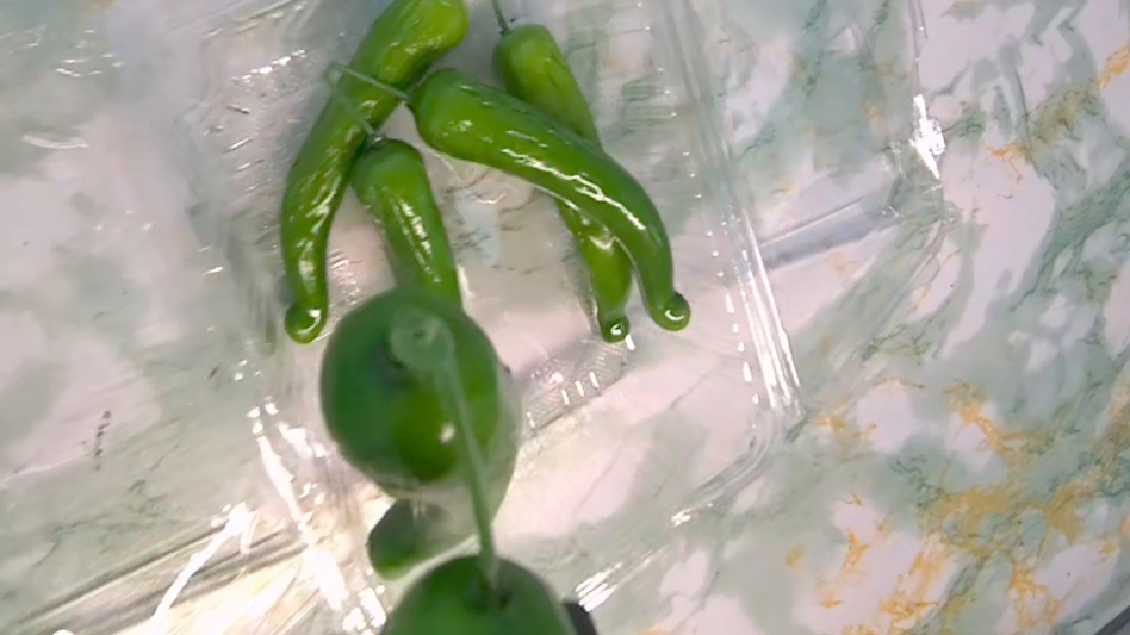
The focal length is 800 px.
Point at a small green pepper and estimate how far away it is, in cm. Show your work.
Pixel: (483, 126)
Edge pixels: (426, 77), (673, 271)
Size in the image = sqrt((673 - 426)^2 + (271 - 77)^2) = 314 px
True size: about 8.9 cm
Depth = focal length * true size / size in the image = 800 * 8.9 / 314 = 22.7 cm
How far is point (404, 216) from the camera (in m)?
0.220
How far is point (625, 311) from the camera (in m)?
0.272
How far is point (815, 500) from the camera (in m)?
0.316
